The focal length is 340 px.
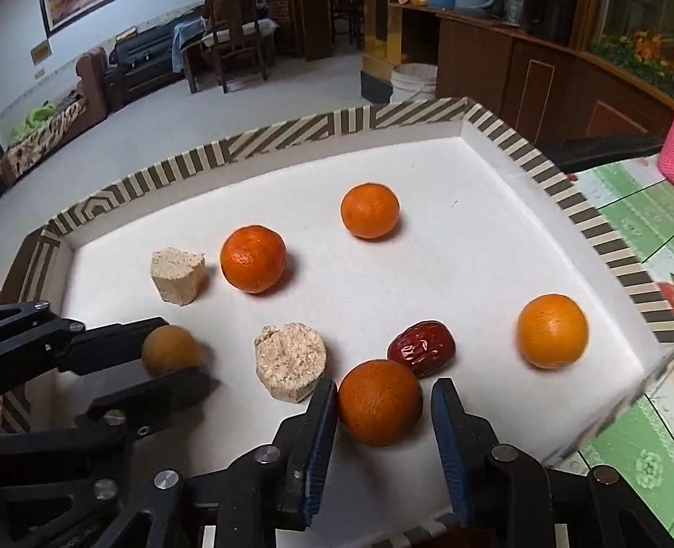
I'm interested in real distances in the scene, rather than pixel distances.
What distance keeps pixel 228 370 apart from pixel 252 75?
3504 mm

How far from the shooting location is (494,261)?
17.2 cm

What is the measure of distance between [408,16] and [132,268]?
1948 millimetres

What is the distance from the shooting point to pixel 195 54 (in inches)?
106.62

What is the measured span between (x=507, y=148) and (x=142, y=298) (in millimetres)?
248

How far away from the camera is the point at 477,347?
143 mm

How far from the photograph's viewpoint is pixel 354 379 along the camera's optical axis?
0.11 meters

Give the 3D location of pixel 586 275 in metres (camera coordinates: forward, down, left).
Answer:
(0.157, -0.002, -0.141)

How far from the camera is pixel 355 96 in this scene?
7.300 ft

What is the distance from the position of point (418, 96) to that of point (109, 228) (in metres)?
1.73

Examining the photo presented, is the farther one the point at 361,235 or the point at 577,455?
the point at 361,235

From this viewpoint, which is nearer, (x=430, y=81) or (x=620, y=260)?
(x=620, y=260)

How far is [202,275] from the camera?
172 mm

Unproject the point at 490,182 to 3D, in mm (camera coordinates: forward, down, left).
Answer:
(214, -66, -104)

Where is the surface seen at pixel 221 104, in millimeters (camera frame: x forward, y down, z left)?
(2456, -1393, 973)

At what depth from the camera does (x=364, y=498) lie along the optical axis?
0.353 feet

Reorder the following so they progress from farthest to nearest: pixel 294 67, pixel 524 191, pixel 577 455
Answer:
1. pixel 294 67
2. pixel 524 191
3. pixel 577 455

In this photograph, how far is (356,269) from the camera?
0.573ft

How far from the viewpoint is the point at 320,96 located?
2283 millimetres

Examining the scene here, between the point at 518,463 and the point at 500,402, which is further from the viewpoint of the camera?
the point at 500,402

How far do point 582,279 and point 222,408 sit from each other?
0.20 m

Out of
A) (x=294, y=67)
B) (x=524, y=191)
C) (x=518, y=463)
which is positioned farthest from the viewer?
(x=294, y=67)

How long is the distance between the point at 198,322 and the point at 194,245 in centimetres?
5.4
